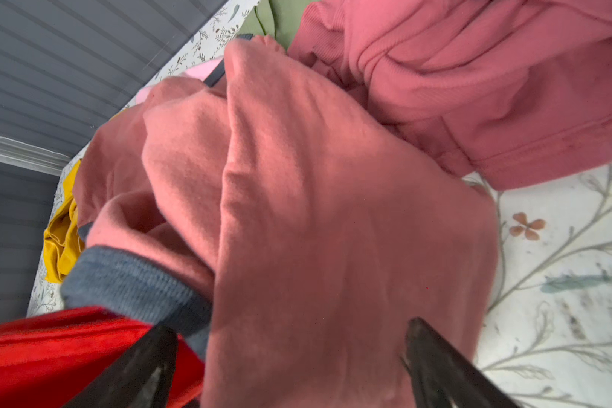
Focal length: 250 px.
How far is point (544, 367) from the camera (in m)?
0.118
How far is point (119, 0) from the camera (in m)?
0.419
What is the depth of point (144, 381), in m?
0.072
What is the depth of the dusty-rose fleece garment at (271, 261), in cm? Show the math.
True size ~ 11.7 cm
Endpoints: (206, 351), (374, 120)
Size in pixels = sqrt((374 - 206)**2 + (351 - 120)**2) = 286 px
Distance = focal length * true size / size in pixels = 250 * 11.7 / 286 = 10.2 cm
